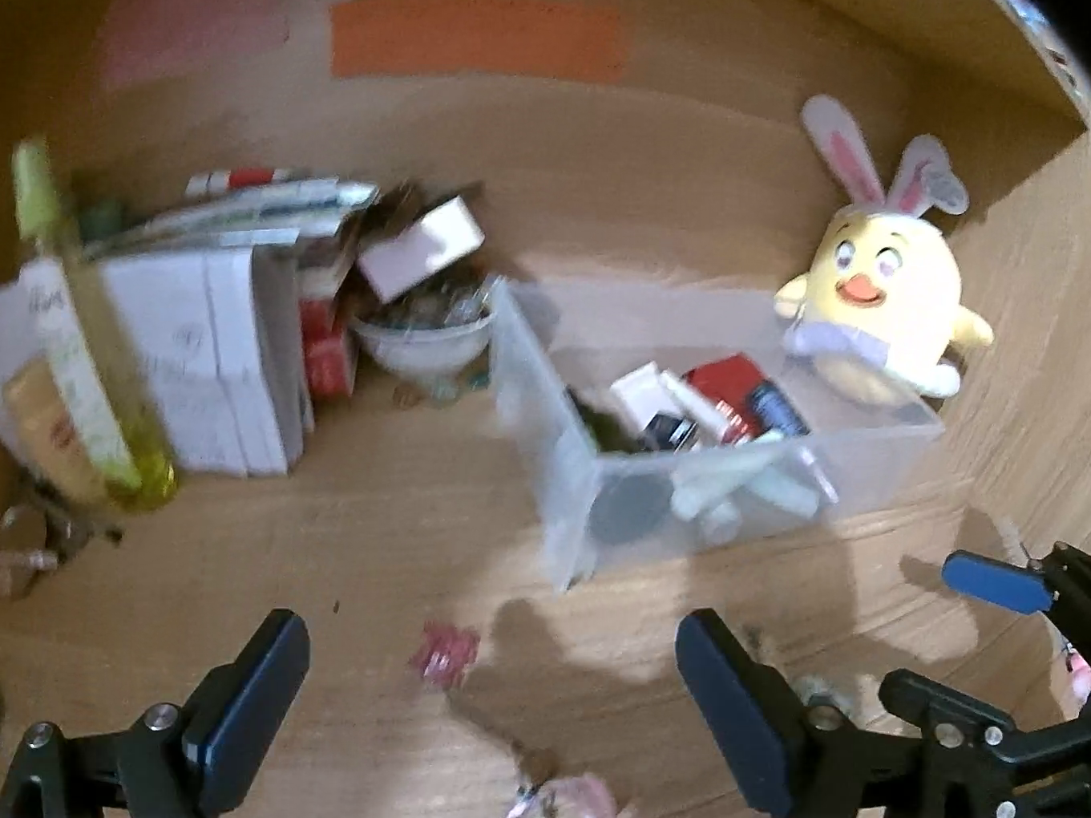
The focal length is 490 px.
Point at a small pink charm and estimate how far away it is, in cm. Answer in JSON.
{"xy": [446, 654], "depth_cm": 19.3}
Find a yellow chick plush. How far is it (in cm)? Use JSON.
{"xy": [874, 310], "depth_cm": 27.9}
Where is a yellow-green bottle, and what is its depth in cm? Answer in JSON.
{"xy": [86, 350], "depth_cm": 16.9}
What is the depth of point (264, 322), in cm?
21.0
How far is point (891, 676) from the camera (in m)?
0.113
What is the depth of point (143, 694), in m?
0.164
